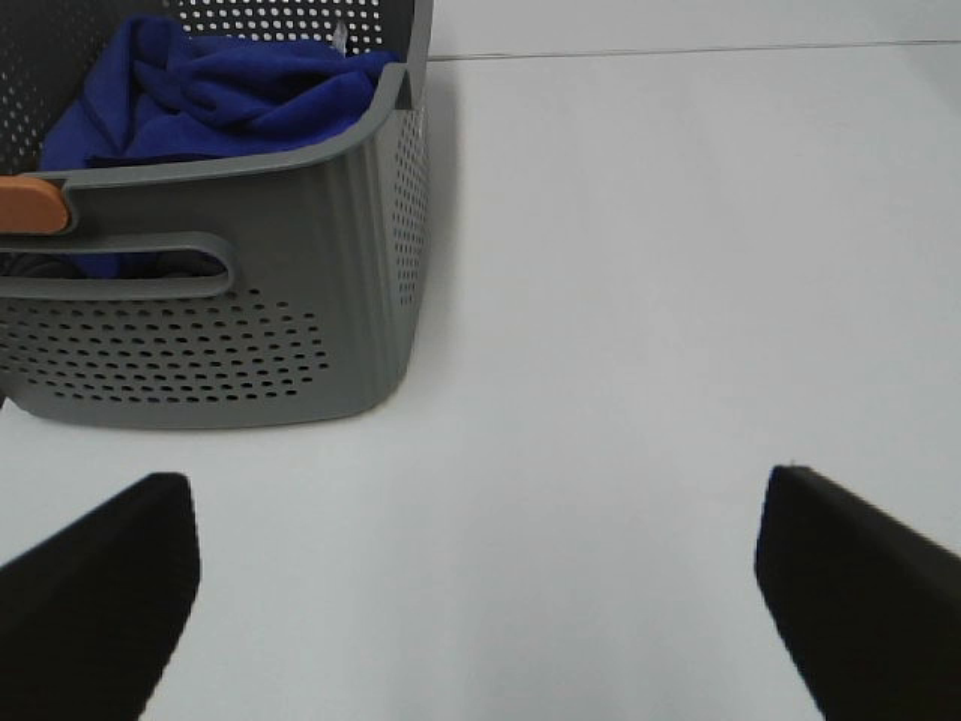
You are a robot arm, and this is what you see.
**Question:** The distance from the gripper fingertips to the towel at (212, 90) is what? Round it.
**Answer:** 45 centimeters

